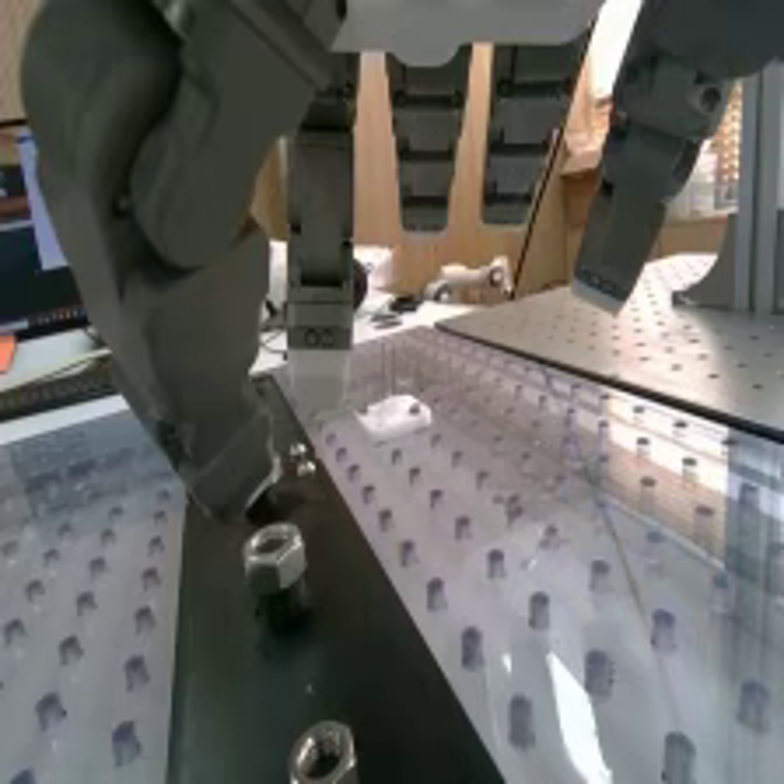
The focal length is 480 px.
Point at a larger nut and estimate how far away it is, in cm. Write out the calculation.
Location: (274, 558)
Endpoints: (246, 568), (303, 549)
Size in pixels = √((303 - 246)² + (568 - 549)²) = 60 px
Real size ≈ 1.8 cm
Distance = focal length × real size / size in pixels = 480 × 1.8 / 60 = 14.4 cm
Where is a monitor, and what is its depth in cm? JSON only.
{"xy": [40, 292], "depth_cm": 96.1}
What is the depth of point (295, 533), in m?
0.16
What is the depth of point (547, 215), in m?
3.28
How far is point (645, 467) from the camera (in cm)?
21.0
